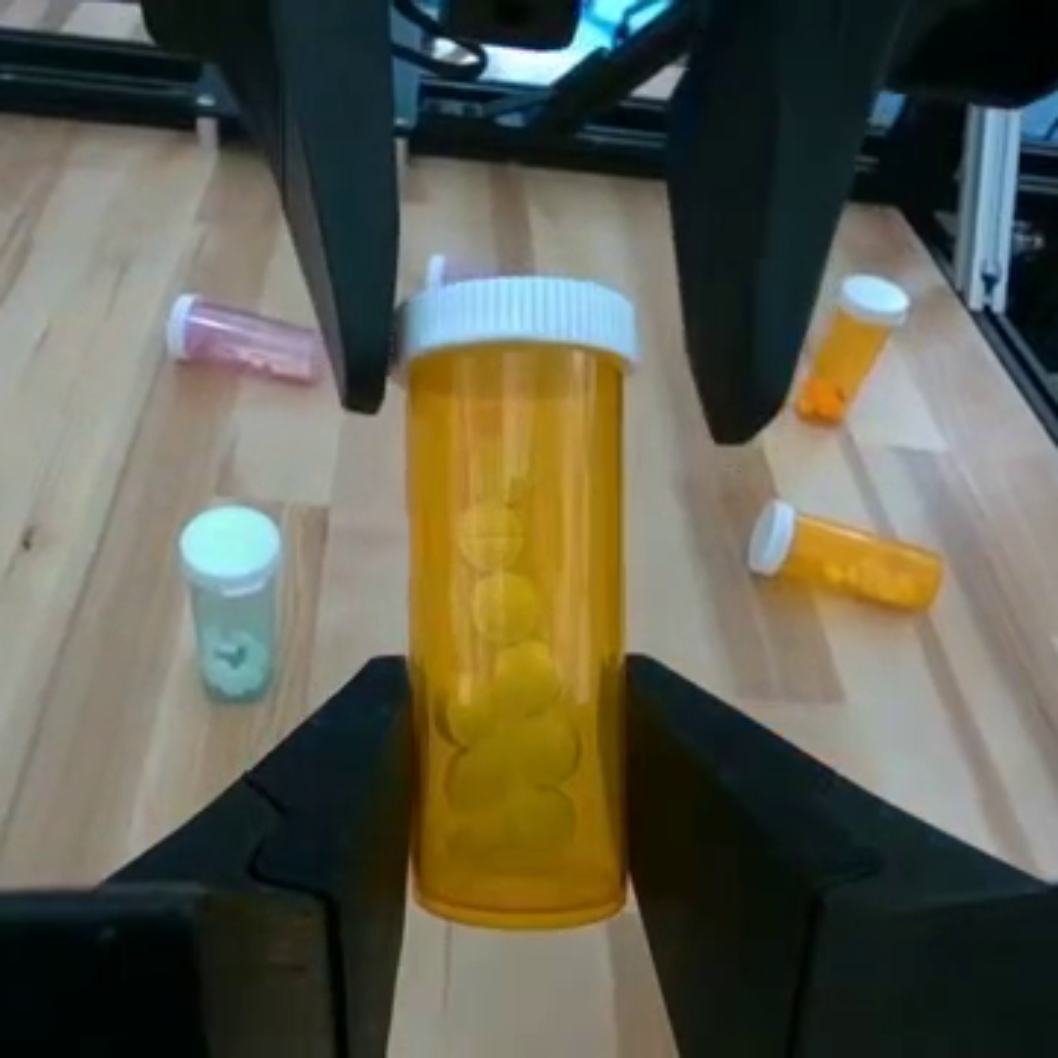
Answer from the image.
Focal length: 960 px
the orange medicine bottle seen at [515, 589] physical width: 22 millimeters
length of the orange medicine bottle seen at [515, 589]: 61 millimeters
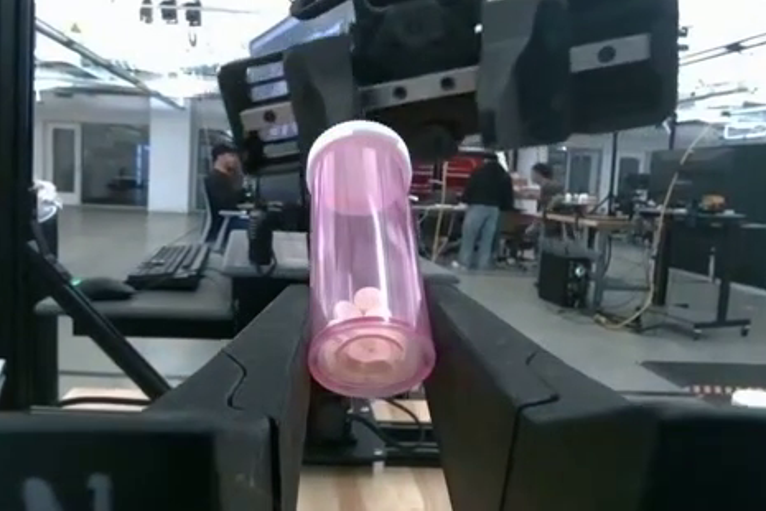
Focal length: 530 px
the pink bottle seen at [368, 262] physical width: 21 millimeters
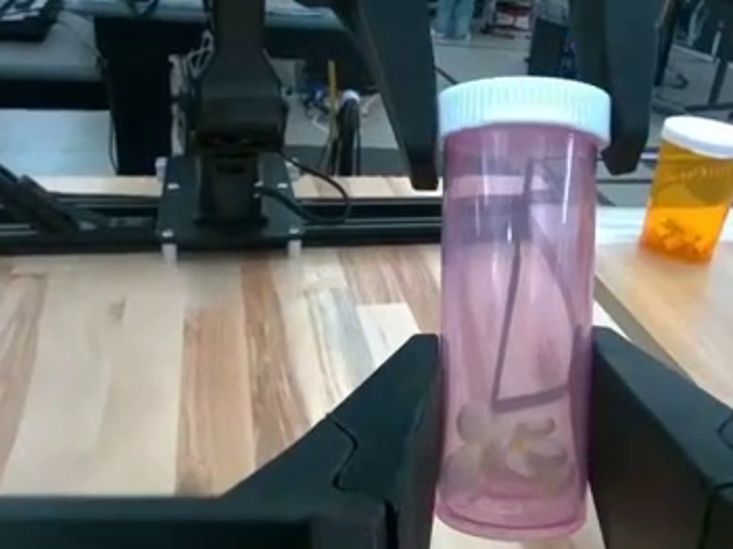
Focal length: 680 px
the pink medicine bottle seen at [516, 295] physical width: 23 millimeters
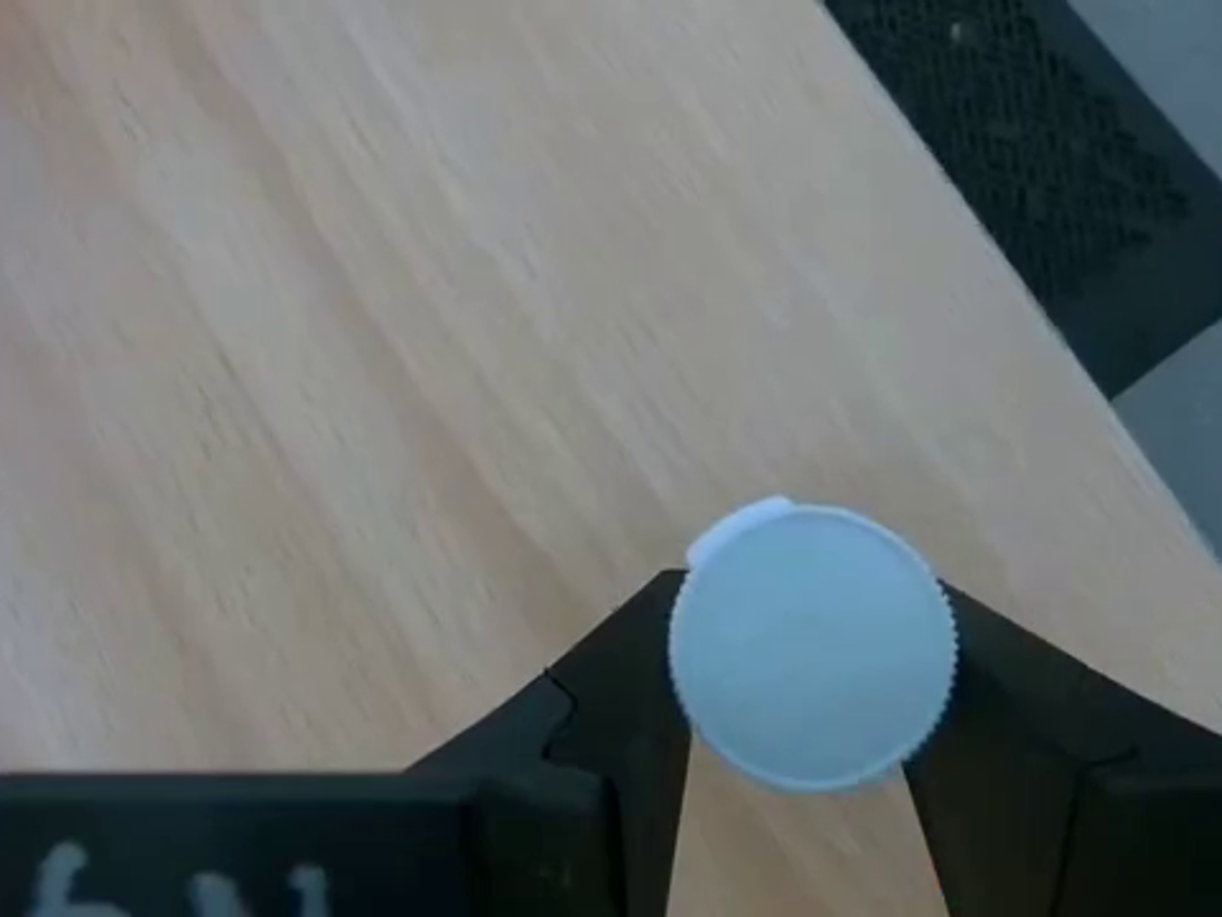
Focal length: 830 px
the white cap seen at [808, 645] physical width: 27 millimeters
